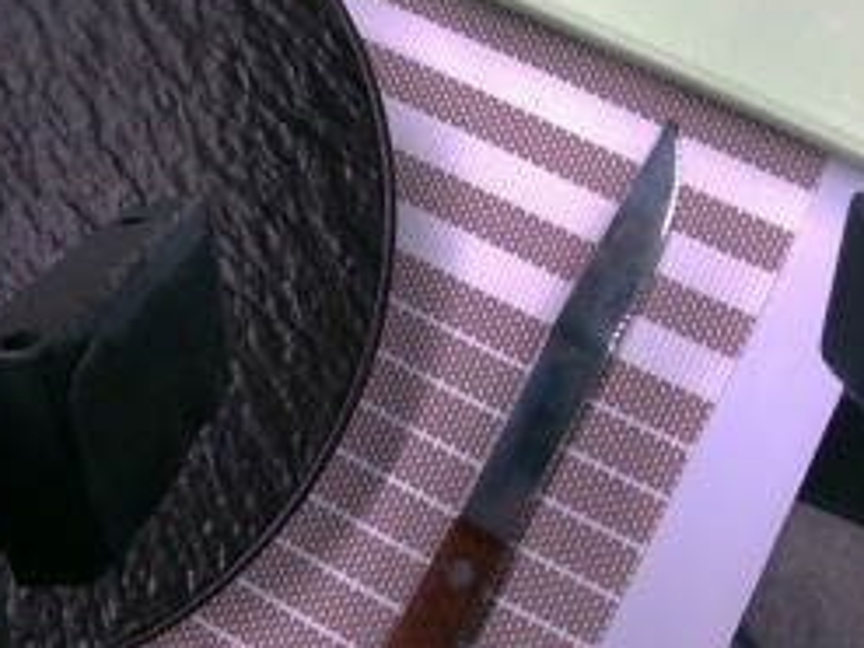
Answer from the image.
Q1. Suppose the picture is drawn on a screen starting at its top row. Which shows up first, the blade or the wooden handle?
A: the blade
B: the wooden handle
A1. A

Q2. Poking the blade so it moves toward the image's vertical centre line: right or left side?
A: right
B: left
A2. A

